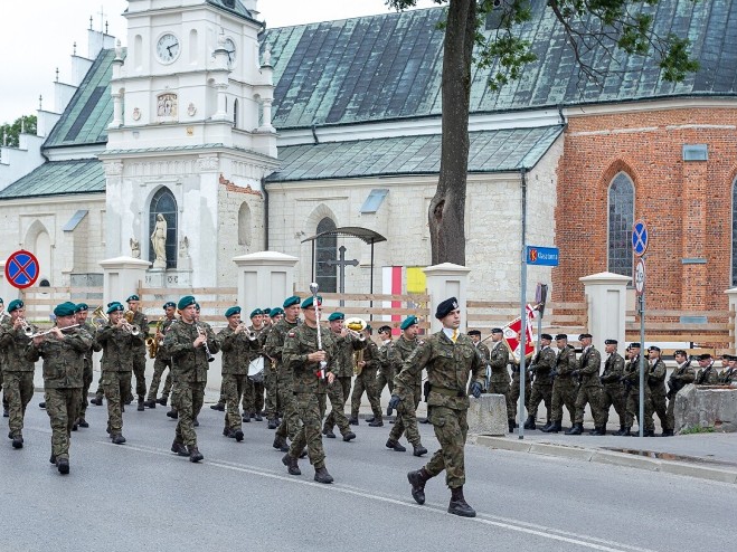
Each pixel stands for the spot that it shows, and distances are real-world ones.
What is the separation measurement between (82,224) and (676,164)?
22012 mm

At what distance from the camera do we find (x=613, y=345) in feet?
59.2

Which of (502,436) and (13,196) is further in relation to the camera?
(13,196)

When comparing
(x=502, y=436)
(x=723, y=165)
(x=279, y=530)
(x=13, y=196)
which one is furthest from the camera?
(x=13, y=196)

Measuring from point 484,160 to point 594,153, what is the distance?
12.3ft

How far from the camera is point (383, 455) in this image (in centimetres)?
1357

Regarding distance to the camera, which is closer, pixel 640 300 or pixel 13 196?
pixel 640 300

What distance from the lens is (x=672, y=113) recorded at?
34035mm

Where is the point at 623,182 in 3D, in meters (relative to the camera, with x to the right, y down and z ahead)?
(8.19, -3.00, 35.38)

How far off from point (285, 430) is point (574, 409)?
641cm

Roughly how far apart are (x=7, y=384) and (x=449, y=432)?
6.77 metres

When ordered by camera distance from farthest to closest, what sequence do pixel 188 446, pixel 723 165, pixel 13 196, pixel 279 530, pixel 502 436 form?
pixel 13 196, pixel 723 165, pixel 502 436, pixel 188 446, pixel 279 530

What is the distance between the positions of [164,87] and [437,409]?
100 feet

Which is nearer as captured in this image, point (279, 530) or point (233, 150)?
point (279, 530)

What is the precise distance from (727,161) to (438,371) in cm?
2587

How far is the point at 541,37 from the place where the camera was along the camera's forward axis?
126ft

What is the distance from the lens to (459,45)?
1956cm

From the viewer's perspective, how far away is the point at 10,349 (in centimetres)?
1412

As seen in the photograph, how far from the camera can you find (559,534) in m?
8.72

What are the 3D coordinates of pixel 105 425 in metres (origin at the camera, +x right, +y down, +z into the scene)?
(-3.81, 2.16, 16.04)

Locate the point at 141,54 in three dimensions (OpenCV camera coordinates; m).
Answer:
(-7.95, -7.78, 38.83)

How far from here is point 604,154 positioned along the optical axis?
1387 inches

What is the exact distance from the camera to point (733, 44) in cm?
3427
